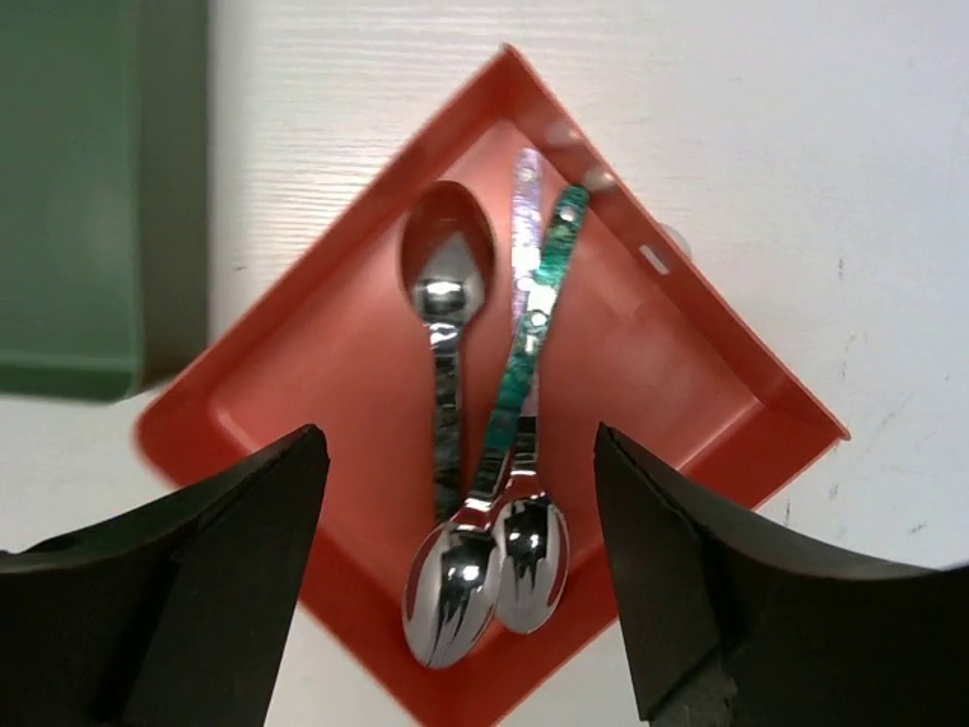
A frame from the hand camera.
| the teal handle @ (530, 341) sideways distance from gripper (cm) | 2.5 right |
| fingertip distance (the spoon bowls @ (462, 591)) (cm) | 11.0 |
